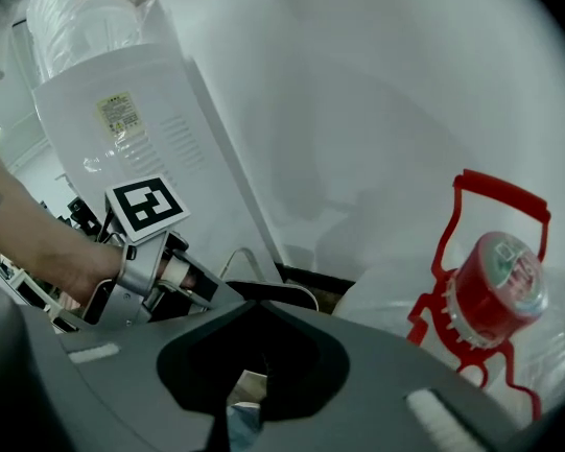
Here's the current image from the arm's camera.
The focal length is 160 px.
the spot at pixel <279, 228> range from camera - 45.2 centimeters
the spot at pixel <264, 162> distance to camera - 31.9 centimeters
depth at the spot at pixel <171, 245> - 12.4 centimeters
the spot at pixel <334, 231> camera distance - 36.5 centimeters
